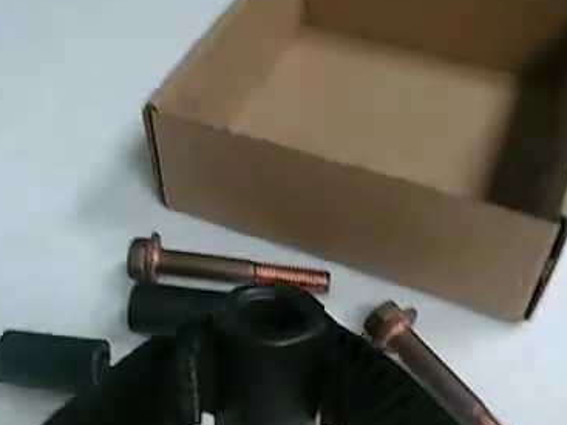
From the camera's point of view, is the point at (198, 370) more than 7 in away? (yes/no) No
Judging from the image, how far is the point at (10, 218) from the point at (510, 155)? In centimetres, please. 23.6 cm
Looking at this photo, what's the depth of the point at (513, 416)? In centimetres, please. 24.3 cm
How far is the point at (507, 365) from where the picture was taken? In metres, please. 0.256 m
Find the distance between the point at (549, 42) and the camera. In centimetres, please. 37.1 cm
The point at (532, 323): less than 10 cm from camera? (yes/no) No
